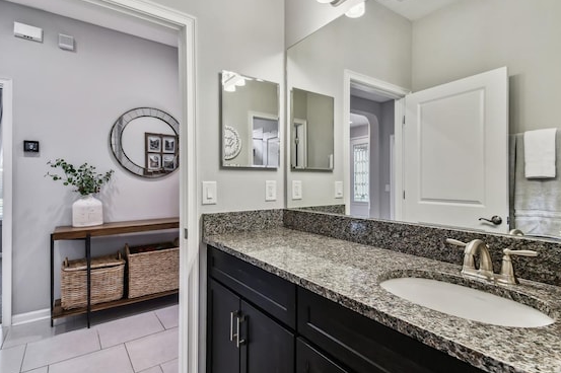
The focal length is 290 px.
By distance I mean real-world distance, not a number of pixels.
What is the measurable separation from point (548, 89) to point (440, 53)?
15.8 inches

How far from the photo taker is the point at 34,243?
2.48 m

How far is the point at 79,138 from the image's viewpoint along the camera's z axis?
2659 mm

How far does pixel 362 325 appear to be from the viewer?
2.47 feet

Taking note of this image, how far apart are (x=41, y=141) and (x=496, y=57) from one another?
10.4ft

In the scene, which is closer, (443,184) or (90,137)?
(443,184)

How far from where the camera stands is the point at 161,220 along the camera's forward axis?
9.76 ft

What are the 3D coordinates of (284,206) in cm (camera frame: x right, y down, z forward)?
(3, 13, 191)

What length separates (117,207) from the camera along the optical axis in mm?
2853

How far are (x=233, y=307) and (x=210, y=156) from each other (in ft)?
2.56

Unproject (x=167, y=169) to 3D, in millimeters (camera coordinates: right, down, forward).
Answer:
(-1221, -183, 3159)

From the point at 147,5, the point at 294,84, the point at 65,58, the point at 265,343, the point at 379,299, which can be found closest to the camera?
the point at 379,299

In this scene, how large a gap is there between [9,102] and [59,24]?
0.82 m

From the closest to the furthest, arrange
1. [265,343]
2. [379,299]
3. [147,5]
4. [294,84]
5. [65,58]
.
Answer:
[379,299]
[265,343]
[147,5]
[294,84]
[65,58]

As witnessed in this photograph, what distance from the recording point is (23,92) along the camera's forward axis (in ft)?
7.87

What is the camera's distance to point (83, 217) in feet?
8.27

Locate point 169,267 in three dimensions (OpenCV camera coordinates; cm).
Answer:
(-105, 76, 280)

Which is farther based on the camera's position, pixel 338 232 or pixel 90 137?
pixel 90 137

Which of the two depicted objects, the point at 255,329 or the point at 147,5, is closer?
the point at 255,329

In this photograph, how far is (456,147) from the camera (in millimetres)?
1127

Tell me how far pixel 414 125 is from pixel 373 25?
1.87ft

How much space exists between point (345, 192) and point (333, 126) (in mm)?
410

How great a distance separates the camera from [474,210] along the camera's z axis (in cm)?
107
